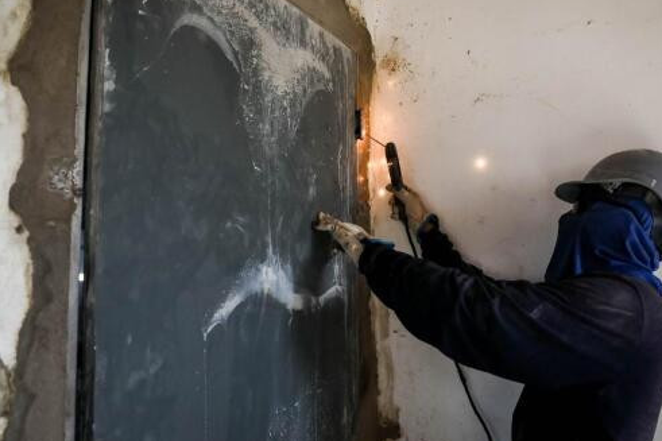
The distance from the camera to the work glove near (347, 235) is 111.8 cm.
